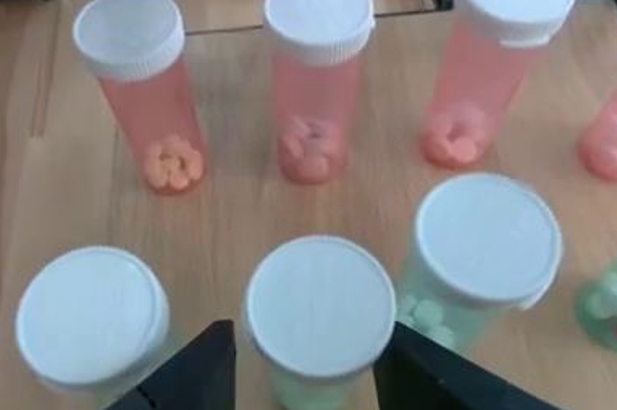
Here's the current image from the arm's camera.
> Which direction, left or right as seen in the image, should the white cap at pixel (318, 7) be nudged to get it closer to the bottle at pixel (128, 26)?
left
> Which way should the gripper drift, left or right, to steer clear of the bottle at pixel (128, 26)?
right
